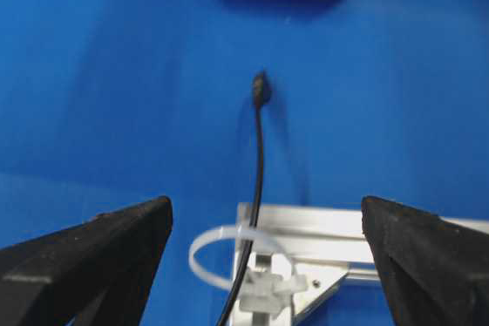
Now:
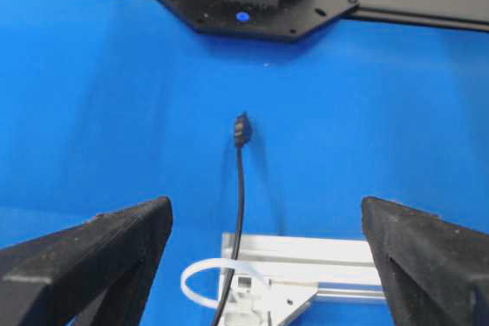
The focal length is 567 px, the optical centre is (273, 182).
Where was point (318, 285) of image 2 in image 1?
[349, 266]
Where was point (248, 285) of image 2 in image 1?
[268, 264]
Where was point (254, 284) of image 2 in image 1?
[274, 263]
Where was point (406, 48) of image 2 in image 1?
[444, 4]
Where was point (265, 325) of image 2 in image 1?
[287, 311]
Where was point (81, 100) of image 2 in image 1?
[79, 54]
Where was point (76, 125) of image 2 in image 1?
[73, 81]
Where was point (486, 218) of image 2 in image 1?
out of view
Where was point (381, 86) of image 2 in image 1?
[416, 45]
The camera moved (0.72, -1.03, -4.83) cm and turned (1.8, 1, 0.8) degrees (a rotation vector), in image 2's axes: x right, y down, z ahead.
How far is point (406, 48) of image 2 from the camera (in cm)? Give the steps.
Match in image 1: (444, 4)
Lens distortion: small
Corrected for the turn = (444, 4) rotated by (-1.8, -1, -0.8) degrees = (429, 22)
Parallax in y = 22 - 48 = -26 px
Pixels from centre = 22 - 182 = -160 px
Depth = (focal length * move down - pixels from centre * move ahead) / parallax = (567 * (-1.03) - (-160) * (-4.83)) / (-26) = (-584.01 - 772.8) / (-26) = -1356.81 / (-26) = 52.2 cm
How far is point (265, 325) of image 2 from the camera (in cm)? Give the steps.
Match in image 1: (287, 311)
Lens distortion: small
Corrected for the turn = (287, 311) rotated by (-1.8, -1, -0.8) degrees = (279, 330)
Parallax in x = 279 - 265 = 14 px
Pixels from centre = 279 - 273 = 6 px
Depth = (focal length * move right - pixels from centre * move ahead) / parallax = (567 * 0.72 - 6 * (-4.83)) / 14 = (408.24 - (-28.98)) / 14 = 437.22 / 14 = 31.2 cm
